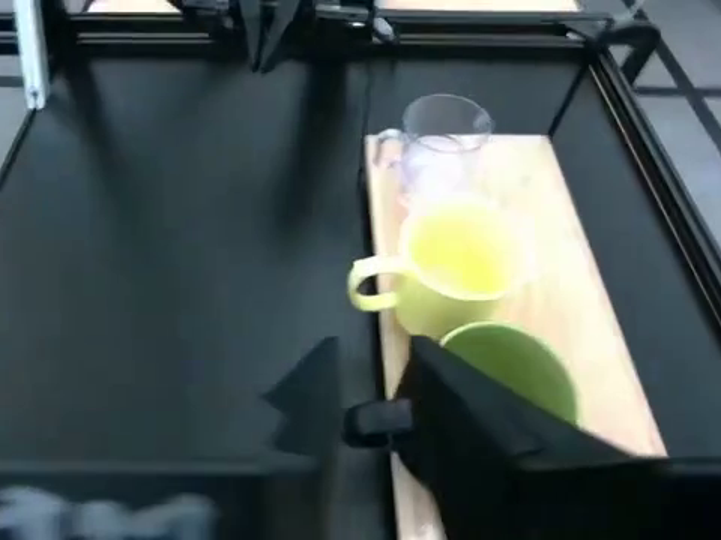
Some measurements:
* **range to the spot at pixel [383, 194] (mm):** 473
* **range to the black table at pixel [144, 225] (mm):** 482
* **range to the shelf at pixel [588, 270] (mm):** 435
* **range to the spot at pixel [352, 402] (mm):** 397
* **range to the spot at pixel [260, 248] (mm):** 475
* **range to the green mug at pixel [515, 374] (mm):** 291
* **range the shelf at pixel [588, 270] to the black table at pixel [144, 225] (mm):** 418
